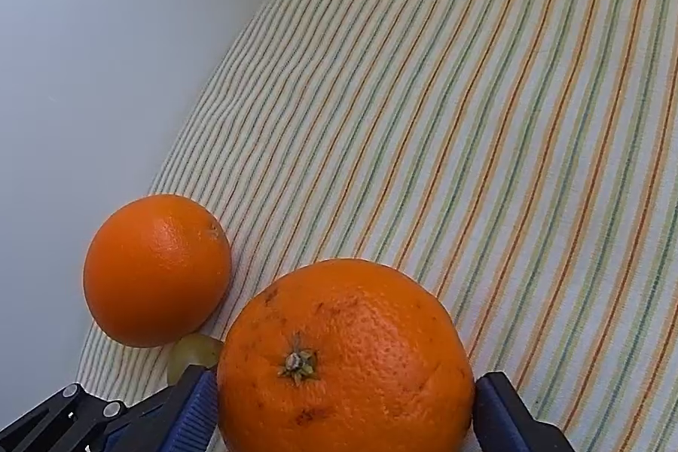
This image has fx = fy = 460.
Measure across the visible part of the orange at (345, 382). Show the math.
True size ≈ 6.2 cm
Edges: (219, 387), (472, 378)
Size in pixels = sqrt((472 - 219)^2 + (387 - 378)^2) = 253 px
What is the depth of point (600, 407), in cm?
9.4
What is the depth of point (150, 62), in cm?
25.1
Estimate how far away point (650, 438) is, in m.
0.08
